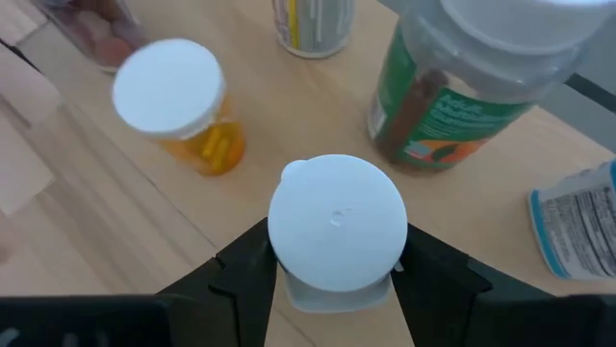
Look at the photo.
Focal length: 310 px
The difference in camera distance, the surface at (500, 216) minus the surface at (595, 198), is 0.04 m.
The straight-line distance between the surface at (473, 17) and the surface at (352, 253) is 0.08 m.
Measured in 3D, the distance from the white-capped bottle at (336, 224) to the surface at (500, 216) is 0.13 m.
